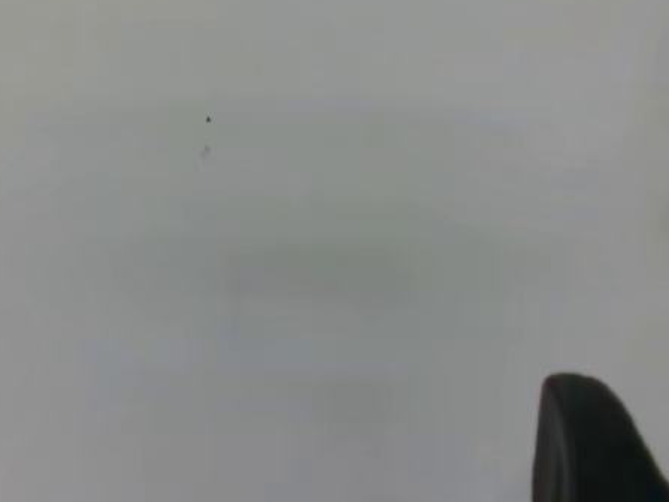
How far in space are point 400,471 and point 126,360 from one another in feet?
0.514

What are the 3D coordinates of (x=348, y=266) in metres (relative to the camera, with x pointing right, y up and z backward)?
(0.008, -0.009, -0.513)

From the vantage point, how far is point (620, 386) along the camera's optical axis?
48.4cm

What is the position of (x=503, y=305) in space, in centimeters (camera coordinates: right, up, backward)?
(9.3, -3.0, -50.3)

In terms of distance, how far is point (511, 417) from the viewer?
478mm

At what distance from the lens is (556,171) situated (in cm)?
53.6

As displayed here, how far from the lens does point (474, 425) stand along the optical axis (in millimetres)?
477

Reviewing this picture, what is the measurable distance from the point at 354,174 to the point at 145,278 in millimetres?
135

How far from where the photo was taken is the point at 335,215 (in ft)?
1.726

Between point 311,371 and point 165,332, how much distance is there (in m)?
0.083

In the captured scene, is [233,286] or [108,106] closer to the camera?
[233,286]

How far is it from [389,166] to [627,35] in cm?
17.7

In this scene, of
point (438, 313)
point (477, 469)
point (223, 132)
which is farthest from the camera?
point (223, 132)

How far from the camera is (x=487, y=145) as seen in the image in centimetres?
54.4

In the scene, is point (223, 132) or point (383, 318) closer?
point (383, 318)

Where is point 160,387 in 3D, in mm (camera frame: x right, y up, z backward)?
(-92, -73, -487)

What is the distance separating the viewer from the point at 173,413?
48.1 centimetres

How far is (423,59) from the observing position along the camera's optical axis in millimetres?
569

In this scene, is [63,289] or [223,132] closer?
[63,289]

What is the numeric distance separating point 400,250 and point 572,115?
0.137m

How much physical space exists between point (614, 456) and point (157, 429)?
403mm

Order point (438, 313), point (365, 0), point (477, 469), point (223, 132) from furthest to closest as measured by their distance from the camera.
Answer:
1. point (365, 0)
2. point (223, 132)
3. point (438, 313)
4. point (477, 469)

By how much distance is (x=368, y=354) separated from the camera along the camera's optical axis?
0.492 m
